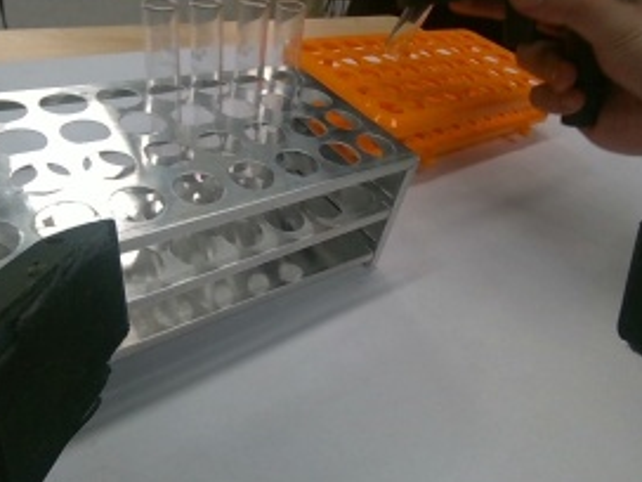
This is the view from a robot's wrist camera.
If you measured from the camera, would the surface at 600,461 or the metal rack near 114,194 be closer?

metal rack near 114,194

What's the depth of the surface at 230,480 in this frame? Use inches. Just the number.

7.3

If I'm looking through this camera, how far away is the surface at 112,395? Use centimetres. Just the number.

19.9

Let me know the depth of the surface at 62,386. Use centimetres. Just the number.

7.3

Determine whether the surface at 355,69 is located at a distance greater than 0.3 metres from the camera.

Yes

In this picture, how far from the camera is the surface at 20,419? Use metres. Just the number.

0.064

